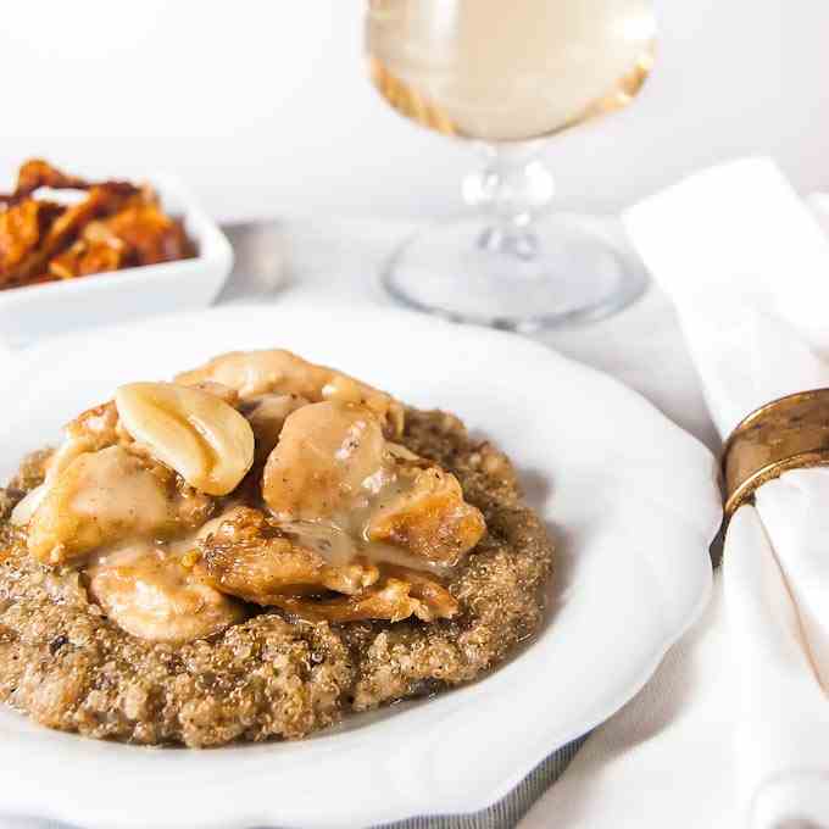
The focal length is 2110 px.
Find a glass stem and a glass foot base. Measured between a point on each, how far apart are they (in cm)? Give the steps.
Glass stem: pixel (510, 198), depth ≈ 59.7 cm
Glass foot base: pixel (517, 274), depth ≈ 58.4 cm
Offset in the image plane ≈ 2.3 cm
Depth offset = 59.7 - 58.4 = 1.3 cm
Distance = sqrt(offset in the image plane^2 + depth offset^2) = sqrt(2.3^2 + 1.3^2) = 2.6 cm
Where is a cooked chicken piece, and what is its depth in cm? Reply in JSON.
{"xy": [295, 382], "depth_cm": 46.1}
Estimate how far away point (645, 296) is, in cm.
57.0
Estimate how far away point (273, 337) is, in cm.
51.5
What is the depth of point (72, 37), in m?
0.72
